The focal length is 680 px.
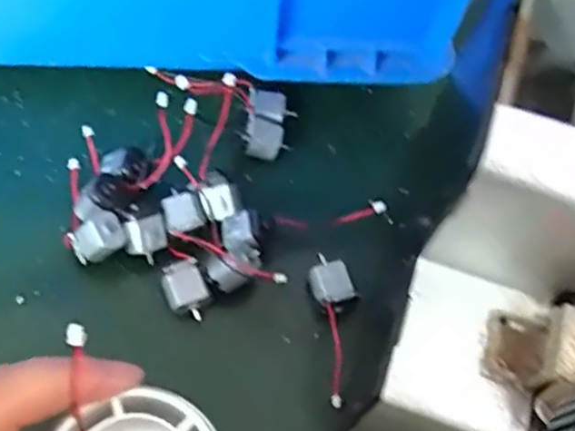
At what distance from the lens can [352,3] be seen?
1.028 ft

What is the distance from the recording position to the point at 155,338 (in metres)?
0.339

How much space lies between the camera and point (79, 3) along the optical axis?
0.994ft

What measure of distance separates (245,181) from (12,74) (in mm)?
134

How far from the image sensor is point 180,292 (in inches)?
11.92

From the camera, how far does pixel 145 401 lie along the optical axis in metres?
0.213

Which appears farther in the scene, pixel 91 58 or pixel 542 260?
pixel 91 58

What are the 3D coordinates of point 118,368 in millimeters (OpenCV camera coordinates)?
(-53, 49, 212)

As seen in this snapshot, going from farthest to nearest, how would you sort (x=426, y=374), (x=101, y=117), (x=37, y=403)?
(x=101, y=117), (x=426, y=374), (x=37, y=403)

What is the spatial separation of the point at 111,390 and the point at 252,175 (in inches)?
6.74

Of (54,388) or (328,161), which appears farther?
(328,161)

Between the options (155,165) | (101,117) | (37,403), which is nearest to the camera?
(37,403)

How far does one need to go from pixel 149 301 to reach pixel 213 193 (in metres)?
0.063

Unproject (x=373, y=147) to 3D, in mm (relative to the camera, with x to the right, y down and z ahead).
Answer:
(45, -36, 359)

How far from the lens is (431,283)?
247 mm

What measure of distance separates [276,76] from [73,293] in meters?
0.146

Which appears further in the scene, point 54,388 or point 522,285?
point 522,285

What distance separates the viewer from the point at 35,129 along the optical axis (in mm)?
347

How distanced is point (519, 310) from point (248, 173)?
16.2cm

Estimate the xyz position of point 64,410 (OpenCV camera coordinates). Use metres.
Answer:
(-0.068, 0.060, 0.203)

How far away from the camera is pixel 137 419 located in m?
0.212

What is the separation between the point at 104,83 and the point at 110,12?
0.049 metres

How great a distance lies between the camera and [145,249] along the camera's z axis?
31.1 centimetres
